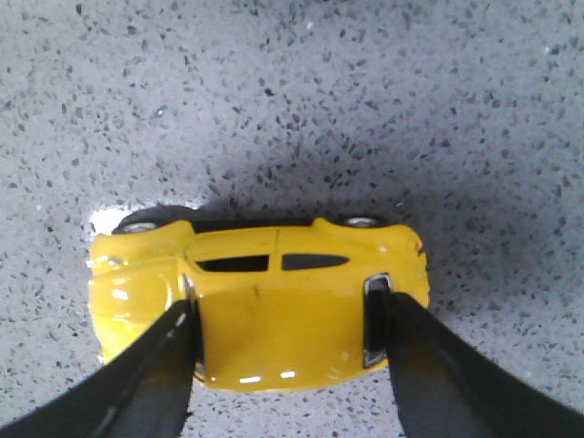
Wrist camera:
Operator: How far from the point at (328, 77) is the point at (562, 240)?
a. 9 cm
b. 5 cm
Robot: a
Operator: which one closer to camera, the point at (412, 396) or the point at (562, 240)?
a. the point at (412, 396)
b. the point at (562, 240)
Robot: a
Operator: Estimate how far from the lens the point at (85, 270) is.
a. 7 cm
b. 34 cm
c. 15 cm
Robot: c
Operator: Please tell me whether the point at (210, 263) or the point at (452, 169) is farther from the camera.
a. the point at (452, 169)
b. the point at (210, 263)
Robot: a
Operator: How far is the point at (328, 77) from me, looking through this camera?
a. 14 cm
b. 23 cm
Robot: a
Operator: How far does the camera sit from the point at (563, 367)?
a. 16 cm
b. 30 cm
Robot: a
